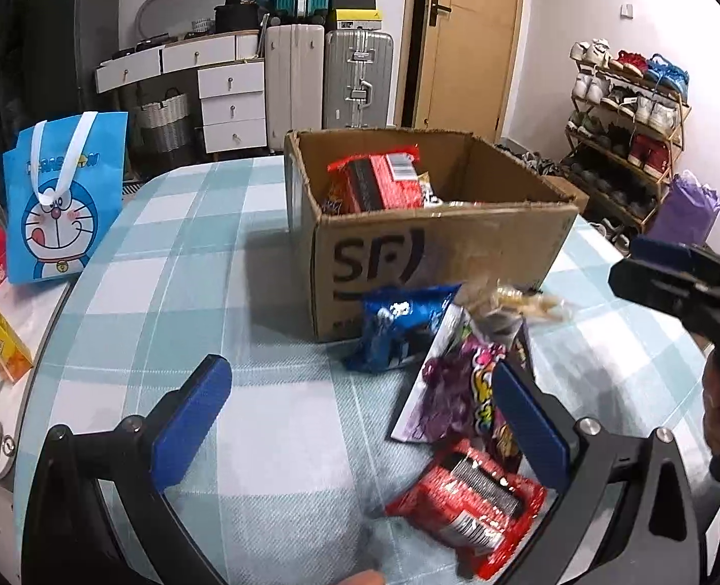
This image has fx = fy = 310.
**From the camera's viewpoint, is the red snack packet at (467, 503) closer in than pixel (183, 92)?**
yes

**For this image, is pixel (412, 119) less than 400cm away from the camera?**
yes

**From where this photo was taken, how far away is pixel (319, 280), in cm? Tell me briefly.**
Pixel (319, 280) lies at roughly 17.4cm from the camera.

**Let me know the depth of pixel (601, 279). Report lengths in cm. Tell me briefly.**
The camera is separated from pixel (601, 279) by 29.3cm.

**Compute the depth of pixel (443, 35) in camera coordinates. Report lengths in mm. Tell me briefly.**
The depth of pixel (443, 35) is 1432mm.

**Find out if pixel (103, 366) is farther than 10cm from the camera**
yes

